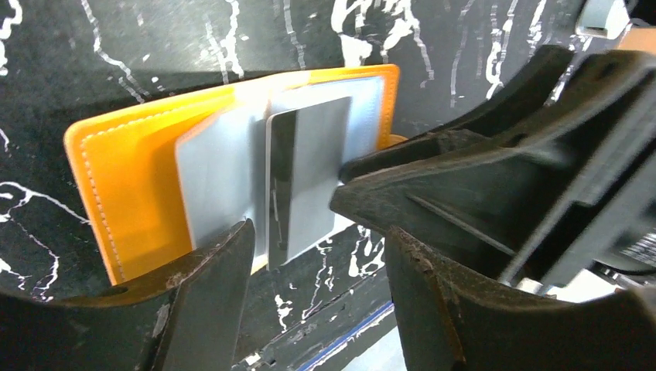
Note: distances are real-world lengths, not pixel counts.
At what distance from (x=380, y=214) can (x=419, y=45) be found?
105 millimetres

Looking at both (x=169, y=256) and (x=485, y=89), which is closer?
(x=169, y=256)

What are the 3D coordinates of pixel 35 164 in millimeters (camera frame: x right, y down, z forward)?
(-94, -8, 108)

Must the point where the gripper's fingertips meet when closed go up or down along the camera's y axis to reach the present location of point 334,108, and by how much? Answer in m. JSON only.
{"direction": "up", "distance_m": 0.056}

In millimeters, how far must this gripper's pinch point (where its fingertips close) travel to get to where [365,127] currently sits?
67

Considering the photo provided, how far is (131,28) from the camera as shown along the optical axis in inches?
4.20

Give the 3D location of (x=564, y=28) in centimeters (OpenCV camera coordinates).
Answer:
(21.1, -14.0, 28.8)

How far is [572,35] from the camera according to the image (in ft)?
0.989

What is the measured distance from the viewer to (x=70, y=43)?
0.099 metres

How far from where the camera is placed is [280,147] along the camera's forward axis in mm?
149

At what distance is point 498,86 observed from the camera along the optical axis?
266 mm

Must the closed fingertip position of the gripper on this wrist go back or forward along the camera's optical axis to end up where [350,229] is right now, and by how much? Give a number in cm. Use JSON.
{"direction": "forward", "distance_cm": 8.7}

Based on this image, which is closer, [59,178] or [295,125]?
[59,178]

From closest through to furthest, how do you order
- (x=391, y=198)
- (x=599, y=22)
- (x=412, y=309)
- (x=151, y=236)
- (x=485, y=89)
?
(x=412, y=309) → (x=151, y=236) → (x=391, y=198) → (x=485, y=89) → (x=599, y=22)

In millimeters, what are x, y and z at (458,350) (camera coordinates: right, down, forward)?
(29, 34, 70)

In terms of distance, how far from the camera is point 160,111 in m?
0.114

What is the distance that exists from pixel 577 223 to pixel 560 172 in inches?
0.88

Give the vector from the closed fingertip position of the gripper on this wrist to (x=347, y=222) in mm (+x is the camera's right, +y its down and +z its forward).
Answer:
(19, 4, 64)

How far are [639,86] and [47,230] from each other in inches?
8.01

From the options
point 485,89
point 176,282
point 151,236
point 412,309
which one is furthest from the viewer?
point 485,89

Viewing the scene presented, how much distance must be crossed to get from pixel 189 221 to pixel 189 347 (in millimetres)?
59

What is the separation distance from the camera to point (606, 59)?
0.112m

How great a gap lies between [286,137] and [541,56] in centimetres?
12.5

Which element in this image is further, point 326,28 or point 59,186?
point 326,28

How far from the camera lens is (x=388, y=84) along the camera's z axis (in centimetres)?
18.3

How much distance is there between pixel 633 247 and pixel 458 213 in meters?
0.068

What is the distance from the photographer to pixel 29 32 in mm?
93
